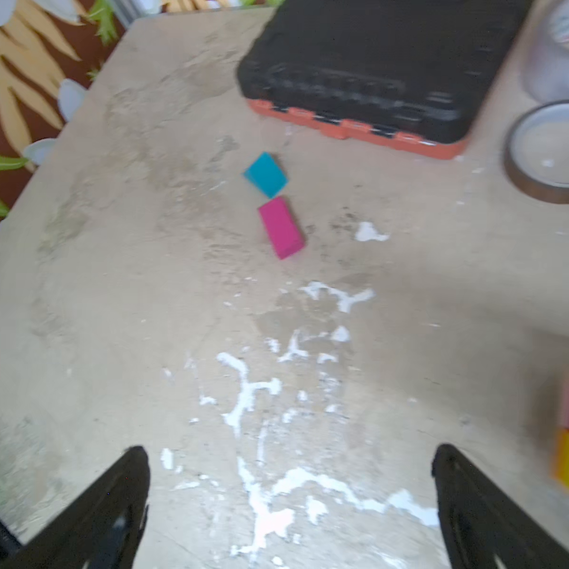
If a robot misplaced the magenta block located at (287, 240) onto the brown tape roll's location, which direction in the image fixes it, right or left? left
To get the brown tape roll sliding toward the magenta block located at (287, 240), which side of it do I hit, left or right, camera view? right
